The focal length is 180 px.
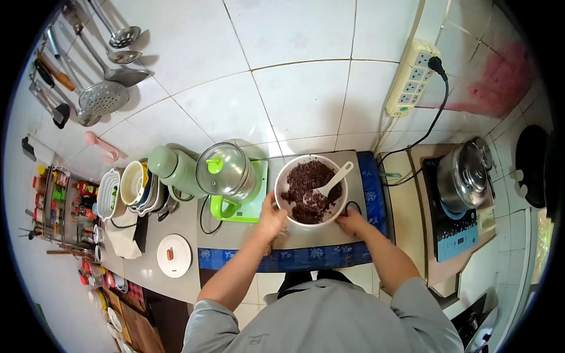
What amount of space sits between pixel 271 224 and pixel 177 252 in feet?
1.587

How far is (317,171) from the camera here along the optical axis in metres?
0.535

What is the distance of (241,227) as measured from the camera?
0.642 metres

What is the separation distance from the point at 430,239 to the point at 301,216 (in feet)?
1.751

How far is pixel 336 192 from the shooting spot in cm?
53.1

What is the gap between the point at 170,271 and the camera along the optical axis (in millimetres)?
561

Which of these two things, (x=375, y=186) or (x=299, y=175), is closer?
(x=299, y=175)

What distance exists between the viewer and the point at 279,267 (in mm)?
577

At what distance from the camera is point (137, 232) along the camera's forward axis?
1.979 feet

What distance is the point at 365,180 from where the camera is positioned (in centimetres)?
63.0

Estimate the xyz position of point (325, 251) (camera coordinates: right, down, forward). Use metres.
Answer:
(0.154, 0.259, 0.582)

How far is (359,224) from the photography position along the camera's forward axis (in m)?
0.482

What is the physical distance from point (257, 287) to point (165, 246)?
868 mm

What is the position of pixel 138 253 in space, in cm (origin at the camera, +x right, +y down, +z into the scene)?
(-66.6, 35.7, 59.0)

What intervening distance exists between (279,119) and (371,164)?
414 millimetres

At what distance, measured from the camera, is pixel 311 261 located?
0.567 meters

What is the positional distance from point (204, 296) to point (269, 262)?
32.4 centimetres

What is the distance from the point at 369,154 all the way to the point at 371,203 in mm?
201

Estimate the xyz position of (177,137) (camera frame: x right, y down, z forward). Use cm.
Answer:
(-36.5, -13.8, 55.1)
